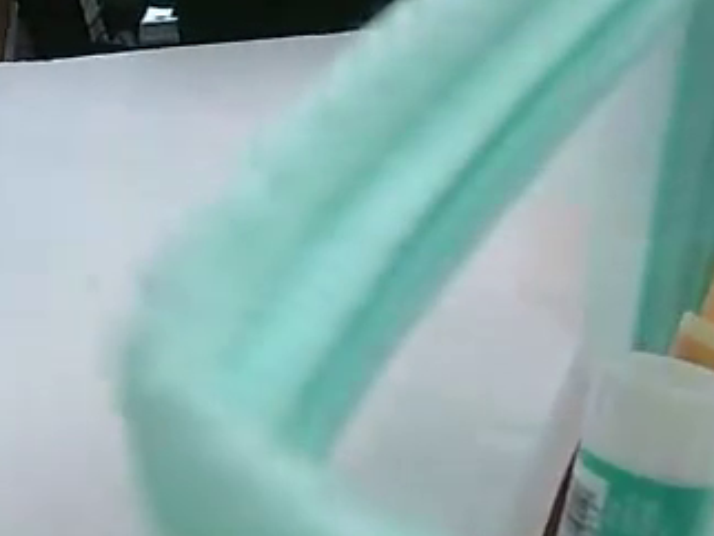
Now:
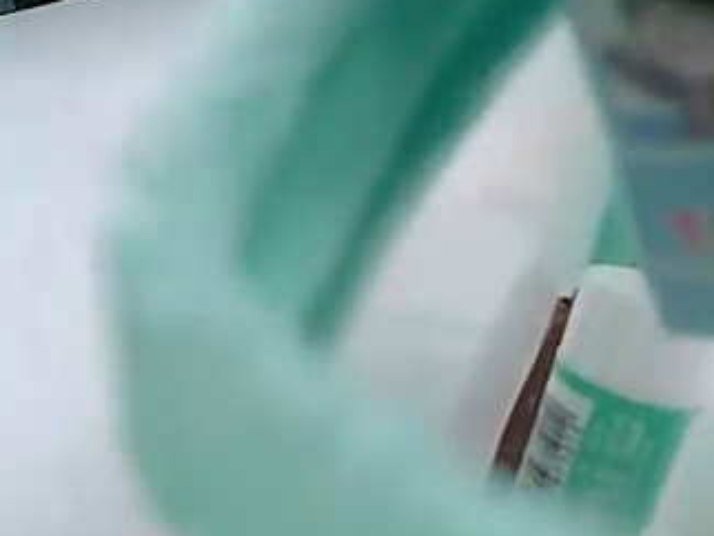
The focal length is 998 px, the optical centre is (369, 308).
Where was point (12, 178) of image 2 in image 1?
[163, 196]
